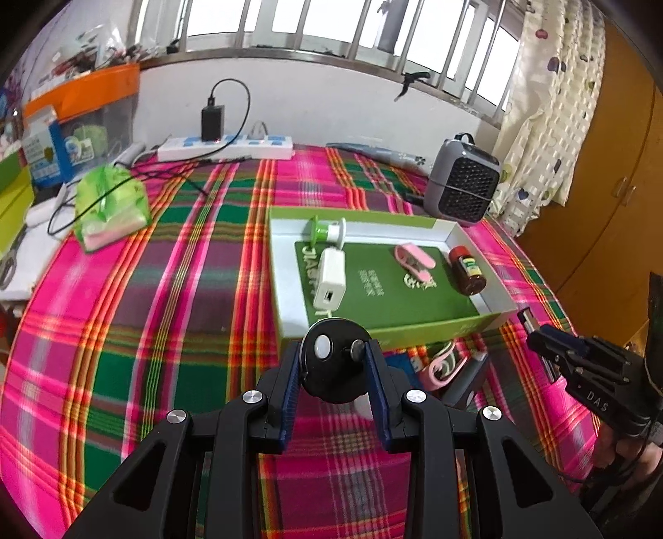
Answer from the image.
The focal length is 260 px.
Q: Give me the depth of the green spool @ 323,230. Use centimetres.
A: Estimated at 24.1cm.
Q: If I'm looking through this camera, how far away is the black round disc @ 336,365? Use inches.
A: 4.3in.
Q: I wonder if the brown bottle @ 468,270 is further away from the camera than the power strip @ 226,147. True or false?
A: False
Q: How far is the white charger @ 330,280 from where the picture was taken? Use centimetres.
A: Roughly 18.6cm.
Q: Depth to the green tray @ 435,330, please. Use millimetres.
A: Close to 184mm.
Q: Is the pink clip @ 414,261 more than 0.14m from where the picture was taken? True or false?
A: True
